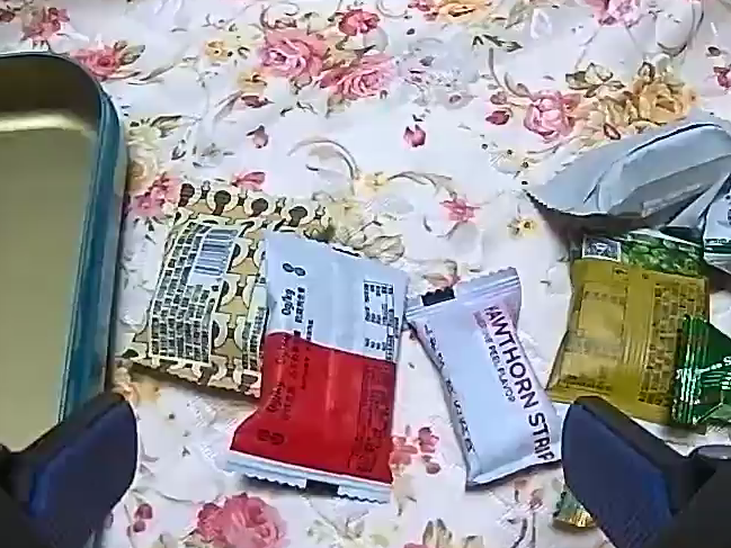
Please state where the white hawthorn strip is relative to the camera as three numbers (x, y, z) in m, using axes x right, y down, z forward.

(0.038, 0.050, 0.236)

